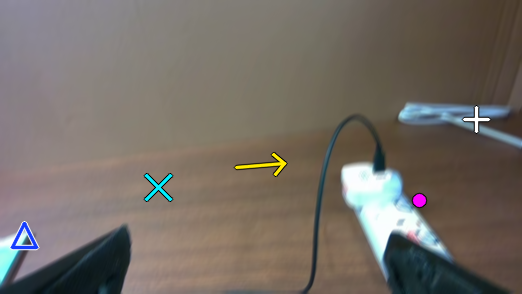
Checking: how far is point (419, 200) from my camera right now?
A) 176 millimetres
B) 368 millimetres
B) 368 millimetres
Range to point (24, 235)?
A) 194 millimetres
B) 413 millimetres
B) 413 millimetres
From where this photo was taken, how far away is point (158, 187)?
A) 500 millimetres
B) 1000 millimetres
A) 500 millimetres
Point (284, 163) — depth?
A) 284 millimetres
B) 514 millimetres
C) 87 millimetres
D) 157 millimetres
B) 514 millimetres
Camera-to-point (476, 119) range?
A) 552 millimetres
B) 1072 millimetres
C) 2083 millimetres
A) 552 millimetres
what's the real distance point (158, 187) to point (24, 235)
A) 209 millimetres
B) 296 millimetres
A) 209 millimetres
